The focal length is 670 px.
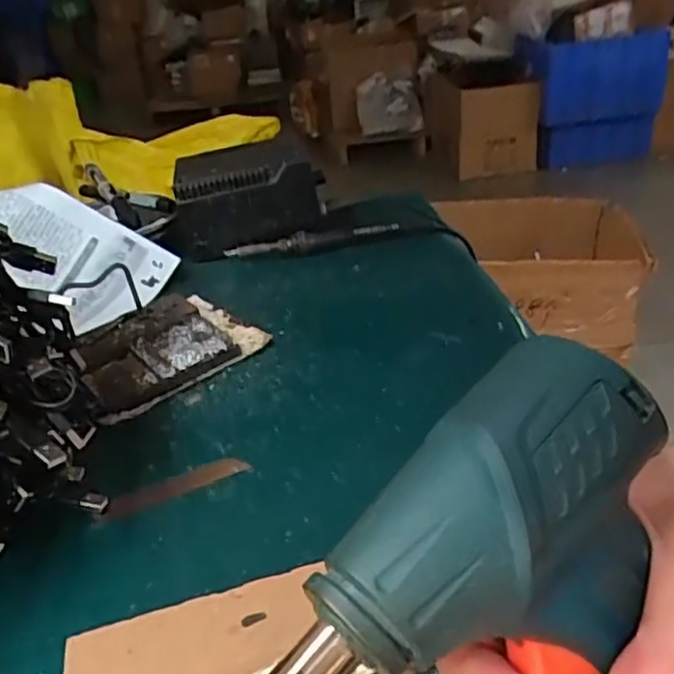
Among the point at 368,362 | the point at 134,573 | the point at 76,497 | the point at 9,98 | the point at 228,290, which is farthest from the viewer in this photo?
the point at 9,98

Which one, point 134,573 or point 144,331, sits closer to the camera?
point 134,573

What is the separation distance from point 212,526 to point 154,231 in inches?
15.43

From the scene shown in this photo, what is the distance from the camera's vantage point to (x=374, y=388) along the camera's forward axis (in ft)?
1.634

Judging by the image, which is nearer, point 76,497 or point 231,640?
point 231,640

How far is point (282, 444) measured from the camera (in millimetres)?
439

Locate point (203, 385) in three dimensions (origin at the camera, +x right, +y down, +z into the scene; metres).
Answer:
(-0.102, 0.037, 0.512)

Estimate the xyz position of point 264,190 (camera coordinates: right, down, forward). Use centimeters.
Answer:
(-7.5, -15.0, 69.1)

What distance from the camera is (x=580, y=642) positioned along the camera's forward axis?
0.162m

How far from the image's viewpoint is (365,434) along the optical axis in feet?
1.463

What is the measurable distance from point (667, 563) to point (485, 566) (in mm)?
57

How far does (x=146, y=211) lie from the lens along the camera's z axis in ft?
2.334

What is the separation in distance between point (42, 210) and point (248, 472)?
1.265 ft

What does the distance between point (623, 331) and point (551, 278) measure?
0.159 meters

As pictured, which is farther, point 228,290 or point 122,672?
point 228,290

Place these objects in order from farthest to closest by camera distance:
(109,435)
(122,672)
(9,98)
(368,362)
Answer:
(9,98) > (368,362) > (109,435) > (122,672)

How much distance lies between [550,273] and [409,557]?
3.917 feet

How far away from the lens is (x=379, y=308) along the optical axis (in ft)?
1.978

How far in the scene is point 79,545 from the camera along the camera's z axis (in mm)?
379

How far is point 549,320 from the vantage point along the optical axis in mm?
1232

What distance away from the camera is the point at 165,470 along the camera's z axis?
43.4cm

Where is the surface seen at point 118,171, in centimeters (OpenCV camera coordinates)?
(-41.3, -31.3, 127.4)

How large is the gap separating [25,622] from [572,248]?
142.1 cm
